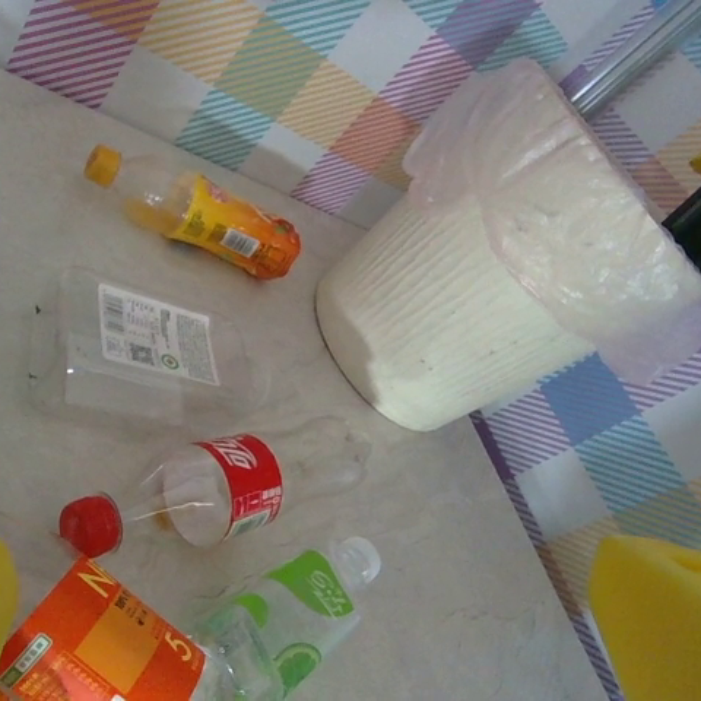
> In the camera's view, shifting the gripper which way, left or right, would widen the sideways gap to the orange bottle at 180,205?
right
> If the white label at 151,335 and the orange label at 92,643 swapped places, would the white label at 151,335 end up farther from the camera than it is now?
no
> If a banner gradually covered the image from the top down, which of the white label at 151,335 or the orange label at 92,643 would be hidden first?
the white label
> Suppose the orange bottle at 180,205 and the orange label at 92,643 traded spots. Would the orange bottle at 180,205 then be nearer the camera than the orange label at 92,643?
yes
